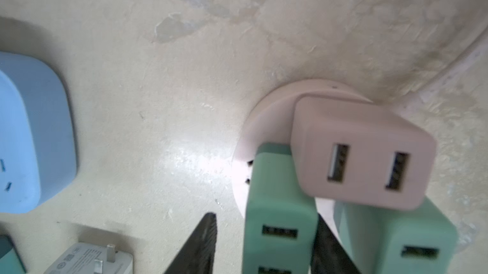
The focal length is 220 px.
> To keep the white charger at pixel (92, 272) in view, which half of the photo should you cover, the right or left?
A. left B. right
B
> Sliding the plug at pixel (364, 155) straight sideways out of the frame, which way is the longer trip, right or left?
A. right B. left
B
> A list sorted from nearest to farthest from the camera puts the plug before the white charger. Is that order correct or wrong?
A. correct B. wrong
A
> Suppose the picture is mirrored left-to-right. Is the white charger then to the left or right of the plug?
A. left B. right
B
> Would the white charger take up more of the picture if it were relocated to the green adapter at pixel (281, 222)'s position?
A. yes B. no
A
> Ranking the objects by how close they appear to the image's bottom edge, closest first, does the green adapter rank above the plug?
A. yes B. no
A
